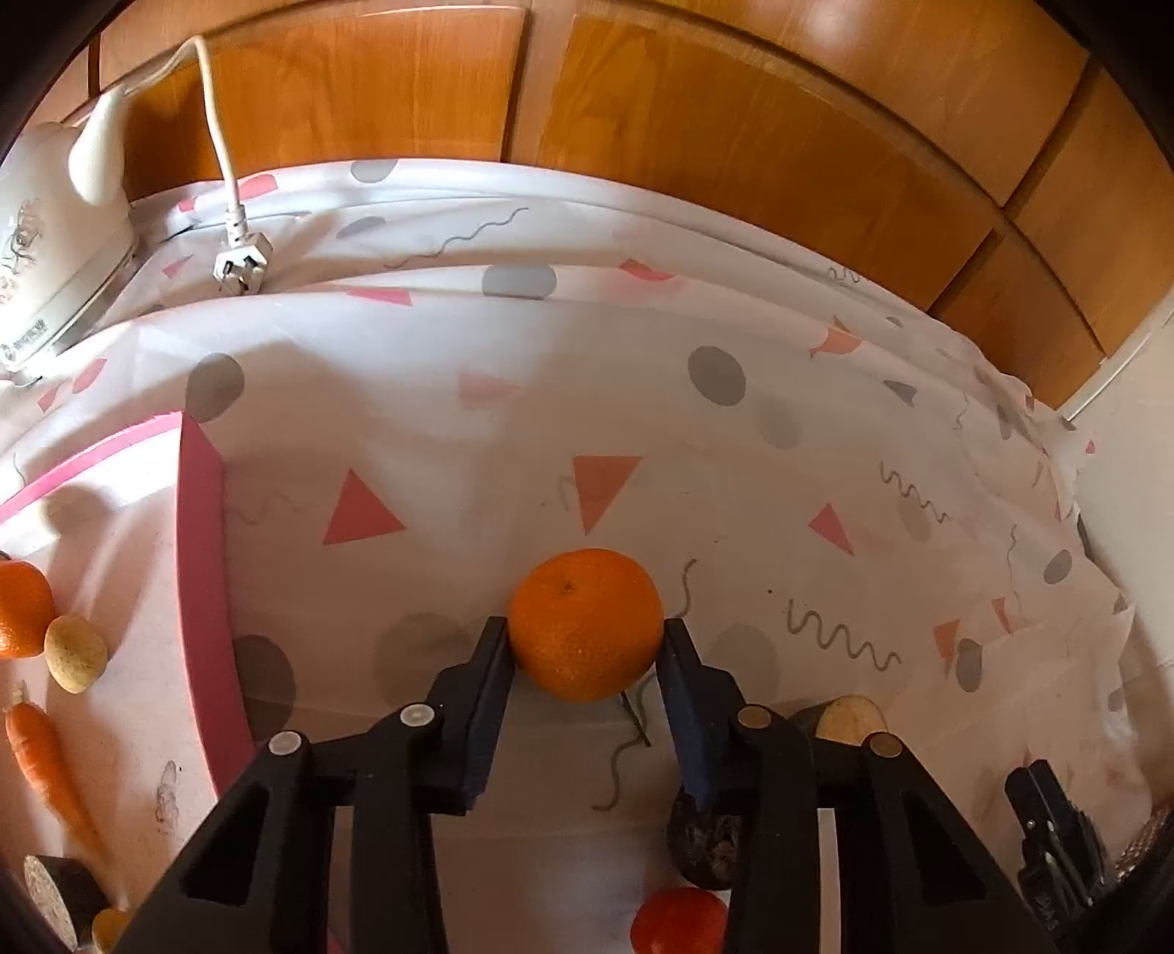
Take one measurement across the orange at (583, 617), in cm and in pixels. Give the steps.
Physical size ~ 3.8 cm
Endpoints: (562, 554), (609, 695)
Apparent size = sqrt((609 - 562)**2 + (695 - 554)**2) = 149 px
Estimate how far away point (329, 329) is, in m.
0.146
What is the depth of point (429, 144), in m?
0.208
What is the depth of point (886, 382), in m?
0.215
